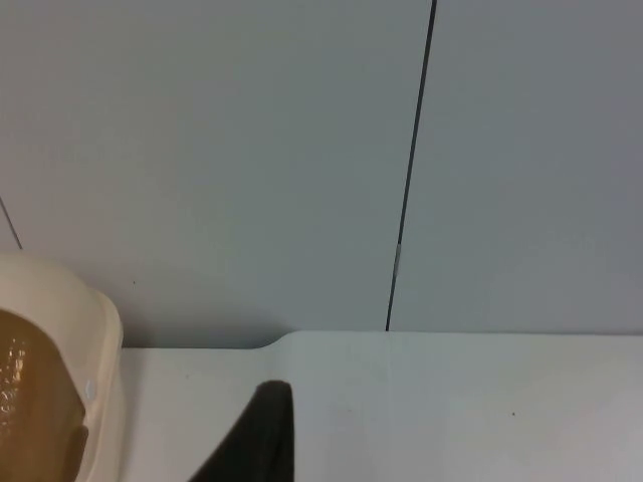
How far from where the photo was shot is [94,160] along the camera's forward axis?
559 mm

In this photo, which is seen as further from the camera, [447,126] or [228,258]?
[228,258]

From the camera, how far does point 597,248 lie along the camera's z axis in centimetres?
63.8

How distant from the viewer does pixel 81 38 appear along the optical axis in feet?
1.550

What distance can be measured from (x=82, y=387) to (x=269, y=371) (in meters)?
0.261

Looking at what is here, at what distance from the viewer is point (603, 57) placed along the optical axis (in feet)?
1.570

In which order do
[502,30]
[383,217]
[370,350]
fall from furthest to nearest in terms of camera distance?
[370,350] > [383,217] > [502,30]

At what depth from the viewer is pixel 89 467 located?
1.530 feet

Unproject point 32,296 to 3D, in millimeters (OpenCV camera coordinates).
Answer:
(-217, 29, 467)

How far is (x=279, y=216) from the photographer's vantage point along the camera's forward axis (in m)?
0.606

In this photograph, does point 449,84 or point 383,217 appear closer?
point 449,84

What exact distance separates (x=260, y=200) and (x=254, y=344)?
24.1 centimetres

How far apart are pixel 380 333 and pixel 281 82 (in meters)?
0.360

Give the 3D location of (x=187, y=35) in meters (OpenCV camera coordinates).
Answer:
(-0.101, -0.170, 0.468)

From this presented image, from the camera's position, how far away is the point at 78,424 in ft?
1.529

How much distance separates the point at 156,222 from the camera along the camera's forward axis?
0.615m

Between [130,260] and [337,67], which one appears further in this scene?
[130,260]

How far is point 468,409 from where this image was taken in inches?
26.33

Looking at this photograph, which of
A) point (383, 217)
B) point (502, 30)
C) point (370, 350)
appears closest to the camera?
point (502, 30)

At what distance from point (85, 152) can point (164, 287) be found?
7.51 inches

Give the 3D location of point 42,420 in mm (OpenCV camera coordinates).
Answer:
(-192, 112, 429)

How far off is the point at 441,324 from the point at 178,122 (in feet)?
1.292

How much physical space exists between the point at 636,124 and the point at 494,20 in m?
0.166
